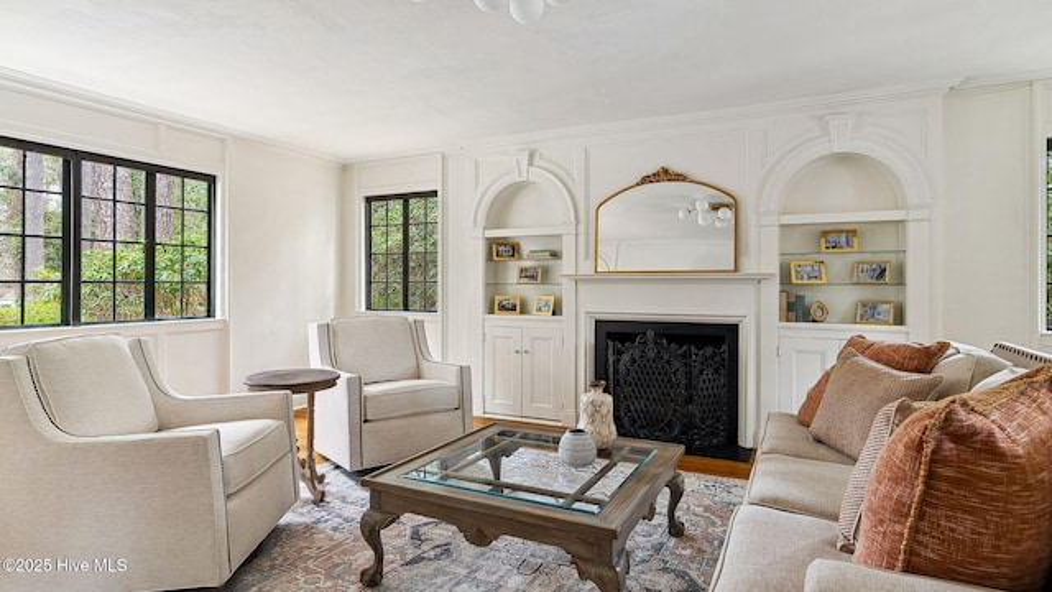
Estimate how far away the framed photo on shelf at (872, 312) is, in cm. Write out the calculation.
Opposite edges: (855, 311), (895, 313)
Real size ≈ 26.8 cm
Size in the image = √((895 - 855)² + (313 - 311)²) = 40 px
Focal length ≈ 570 px
Depth = focal length × real size / size in the image = 570 × 26.8 / 40 = 381.9 cm
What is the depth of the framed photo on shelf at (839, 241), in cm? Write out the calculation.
Opposite edges: (819, 240), (859, 240)
Real size ≈ 27.4 cm
Size in the image = 859 - 819 = 40 px
Depth = focal length × real size / size in the image = 570 × 27.4 / 40 = 390.4 cm
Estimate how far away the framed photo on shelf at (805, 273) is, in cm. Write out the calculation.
Opposite edges: (789, 271), (825, 271)
Real size ≈ 25.5 cm
Size in the image = 825 - 789 = 36 px
Depth = focal length × real size / size in the image = 570 × 25.5 / 36 = 403.8 cm
